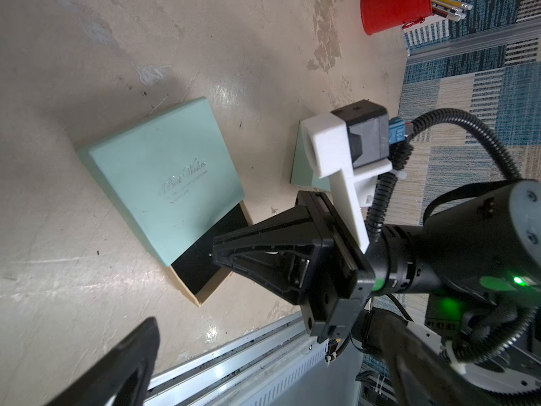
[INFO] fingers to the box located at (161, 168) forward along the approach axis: 78 mm
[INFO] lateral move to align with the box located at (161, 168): left by 72 mm
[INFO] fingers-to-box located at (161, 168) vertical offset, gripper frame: up by 36 mm
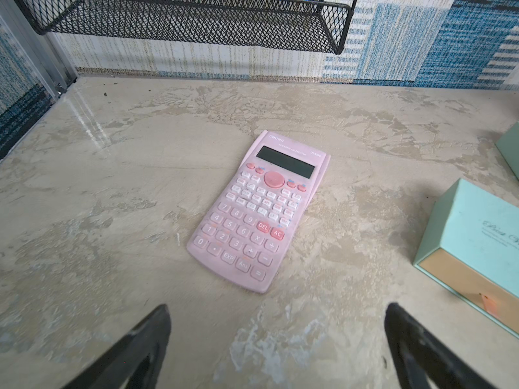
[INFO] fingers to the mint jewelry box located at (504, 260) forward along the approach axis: 50 mm
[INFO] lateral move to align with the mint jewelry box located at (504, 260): right by 155 mm
